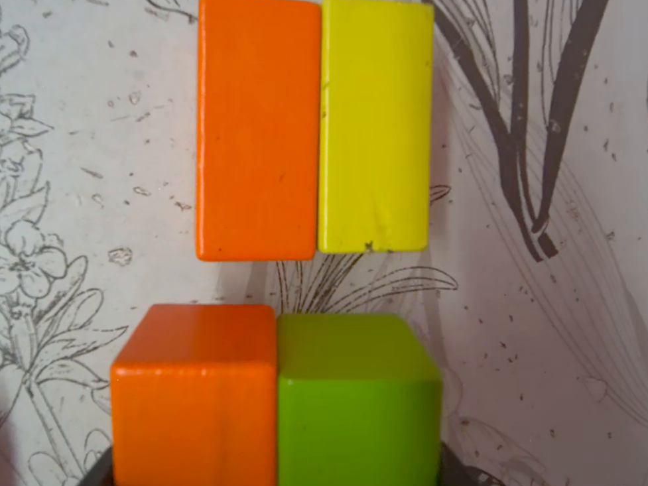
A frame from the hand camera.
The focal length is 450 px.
### If the image is given a quarter turn clockwise, would the green brick @ (x=359, y=467) end up above or below the orange brick @ (x=255, y=126)?
below

### If rows were numbered upward starting from the bottom edge, which of the yellow brick @ (x=375, y=123) or the green brick @ (x=359, y=467) would be in a lower-numbered row?
the green brick

### Once the image is turned upside down by a half-turn rotation, is the orange brick @ (x=255, y=126) on the left or right of the green brick @ (x=359, y=467)?
right

